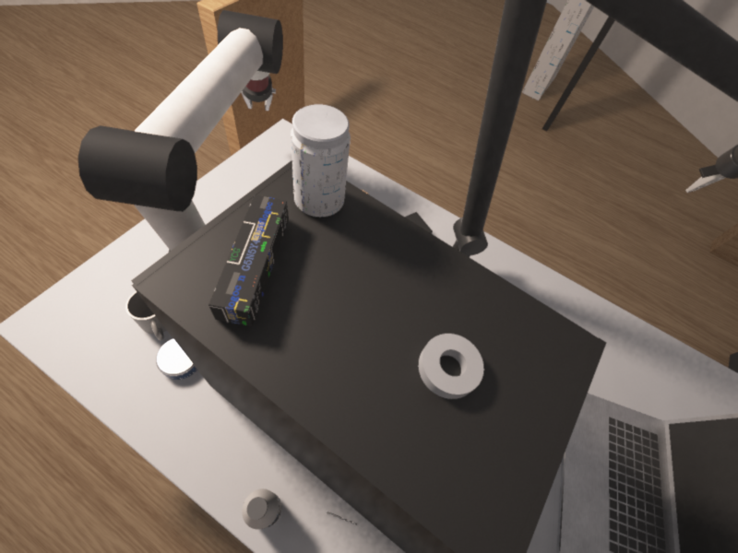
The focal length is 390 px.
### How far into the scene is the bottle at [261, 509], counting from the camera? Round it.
23 inches

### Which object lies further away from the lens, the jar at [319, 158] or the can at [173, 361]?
the can

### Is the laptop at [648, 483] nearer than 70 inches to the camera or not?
yep

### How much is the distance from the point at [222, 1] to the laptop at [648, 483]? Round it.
79 inches

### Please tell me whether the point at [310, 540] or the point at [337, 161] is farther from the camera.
the point at [310, 540]

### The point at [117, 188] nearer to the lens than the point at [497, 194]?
yep

